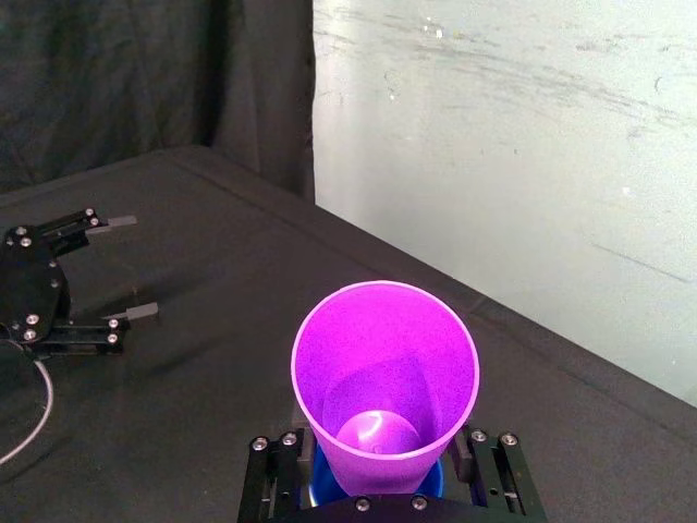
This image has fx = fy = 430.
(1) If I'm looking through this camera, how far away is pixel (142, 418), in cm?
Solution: Around 32.6 centimeters
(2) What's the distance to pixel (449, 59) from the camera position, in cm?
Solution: Around 64.5 centimeters
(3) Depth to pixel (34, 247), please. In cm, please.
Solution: Around 27.6 centimeters
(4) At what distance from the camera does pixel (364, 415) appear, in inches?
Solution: Around 7.8 inches
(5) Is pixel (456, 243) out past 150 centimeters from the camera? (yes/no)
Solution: No
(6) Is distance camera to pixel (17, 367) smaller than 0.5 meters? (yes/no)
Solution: Yes
